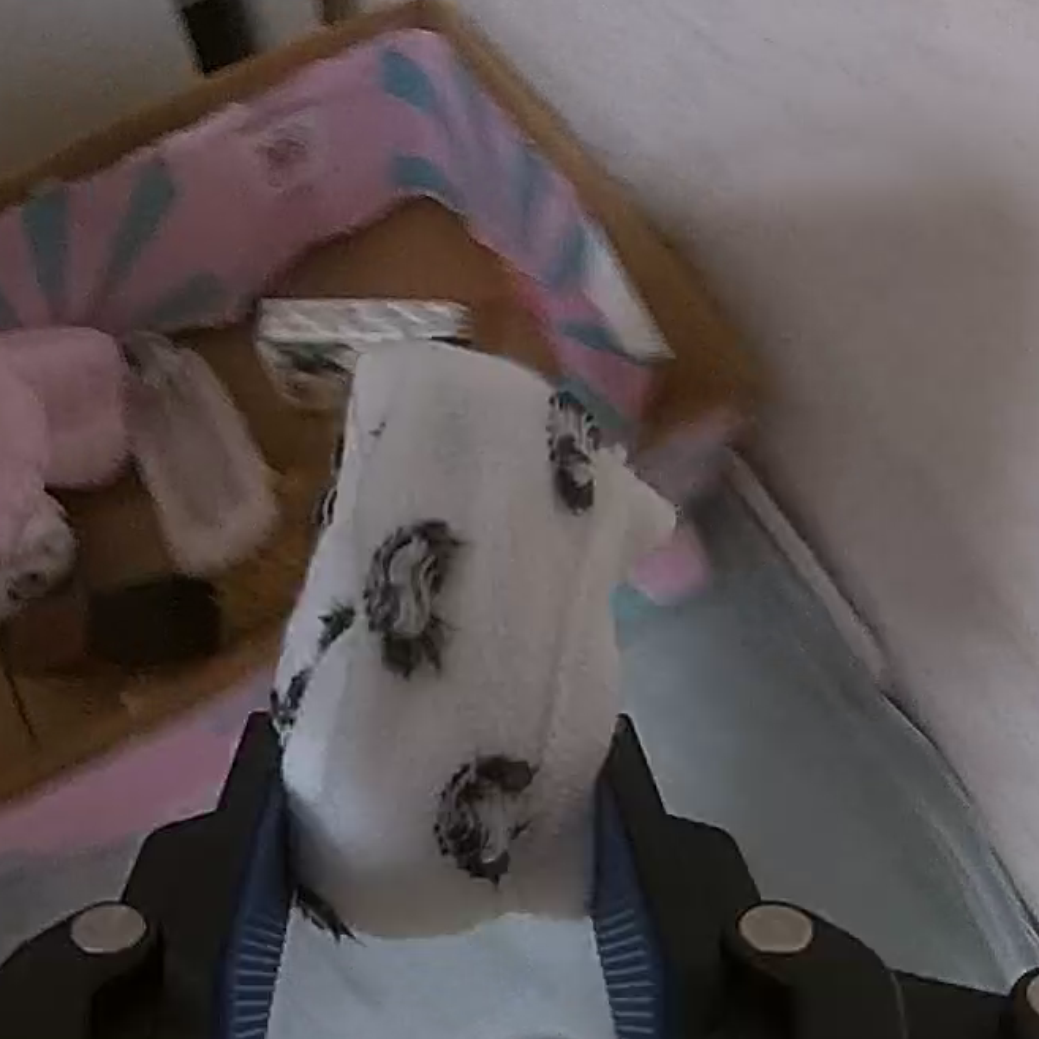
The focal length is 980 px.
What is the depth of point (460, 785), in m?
0.107
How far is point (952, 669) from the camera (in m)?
0.201
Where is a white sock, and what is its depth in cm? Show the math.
Location: (457, 617)
Opposite edges: (395, 937), (529, 371)
Span in pixels = sqrt((529 - 395)^2 + (937 - 371)^2) = 582 px
True span: about 7.0 cm
Distance from the camera = focal length * true span / span in pixels = 980 * 7.0 / 582 = 11.8 cm
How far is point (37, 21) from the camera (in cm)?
24.2
